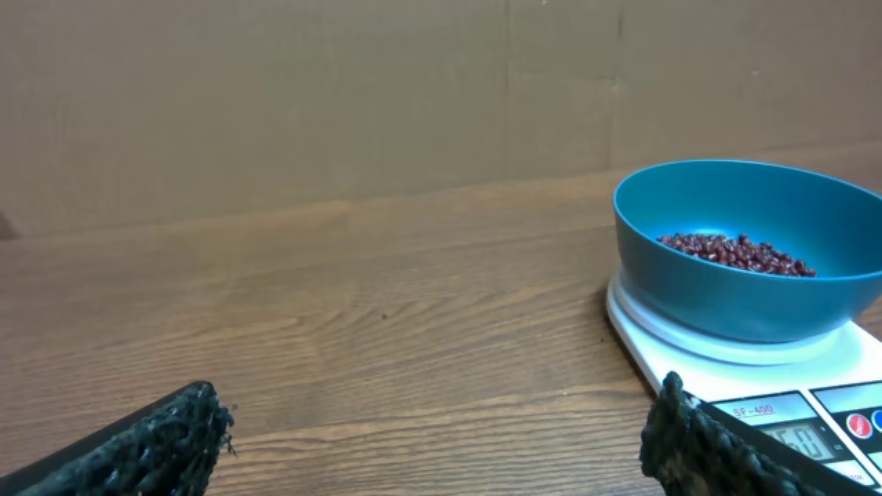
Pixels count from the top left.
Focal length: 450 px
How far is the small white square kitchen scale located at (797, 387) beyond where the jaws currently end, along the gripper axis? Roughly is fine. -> 0.13 meters
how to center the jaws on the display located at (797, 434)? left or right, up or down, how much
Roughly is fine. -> 0.19 meters right, then 0.12 meters down
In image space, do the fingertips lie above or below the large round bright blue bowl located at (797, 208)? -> Below
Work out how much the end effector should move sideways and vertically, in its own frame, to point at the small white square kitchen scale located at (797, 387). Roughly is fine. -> 0.21 meters right, then 0.12 meters down
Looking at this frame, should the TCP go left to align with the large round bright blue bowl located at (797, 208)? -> No
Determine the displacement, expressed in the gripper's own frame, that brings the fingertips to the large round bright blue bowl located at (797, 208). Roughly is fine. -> 0.26 meters right, then 0.05 meters down, then 0.24 meters forward
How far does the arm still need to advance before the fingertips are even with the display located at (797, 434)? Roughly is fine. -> 0.10 meters
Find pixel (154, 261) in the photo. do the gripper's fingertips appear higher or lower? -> Lower
